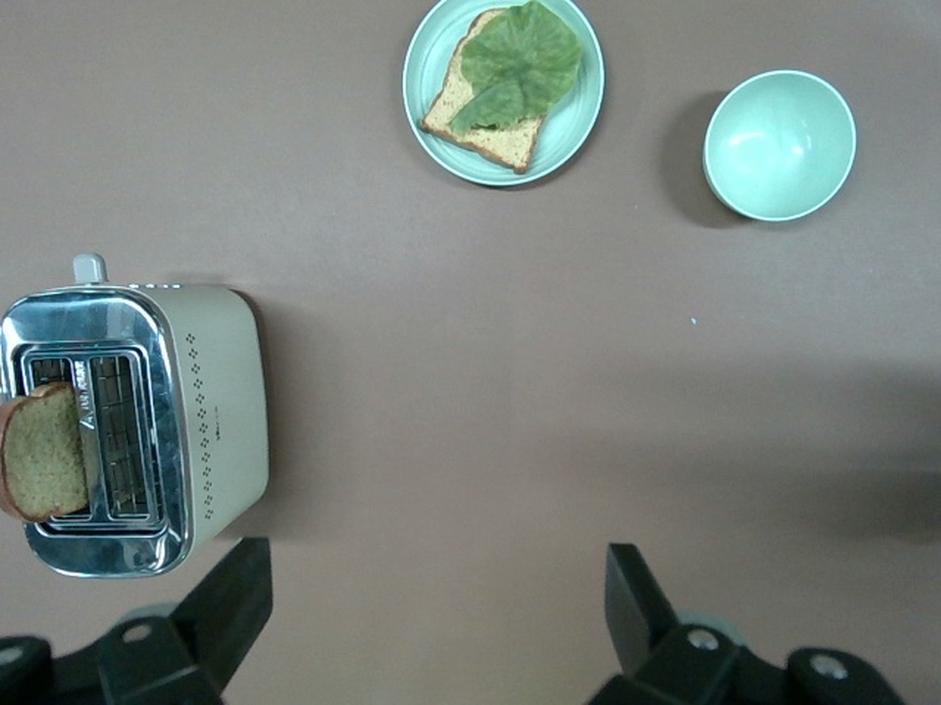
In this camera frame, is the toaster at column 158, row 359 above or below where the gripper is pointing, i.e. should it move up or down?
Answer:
Up.
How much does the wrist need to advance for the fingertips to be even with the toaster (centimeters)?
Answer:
30.4cm from the fingertips.
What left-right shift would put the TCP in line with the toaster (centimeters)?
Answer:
25.0cm to the left, more or less.
